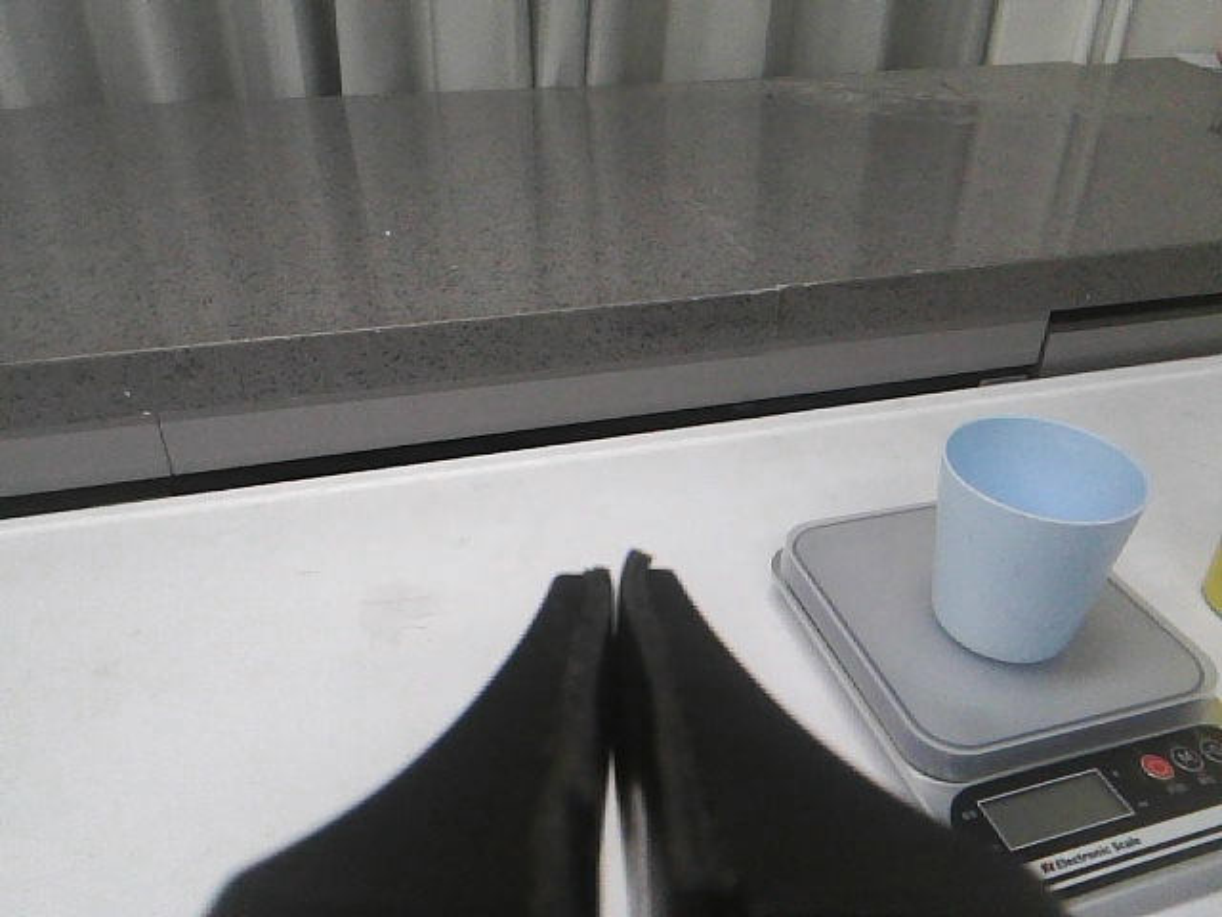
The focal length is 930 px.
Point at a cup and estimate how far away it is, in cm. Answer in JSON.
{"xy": [1012, 516], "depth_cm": 34.8}
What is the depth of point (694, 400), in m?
0.622
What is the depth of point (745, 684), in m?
0.089
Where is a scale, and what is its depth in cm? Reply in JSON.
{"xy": [1075, 759], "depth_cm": 37.0}
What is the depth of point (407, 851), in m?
0.063
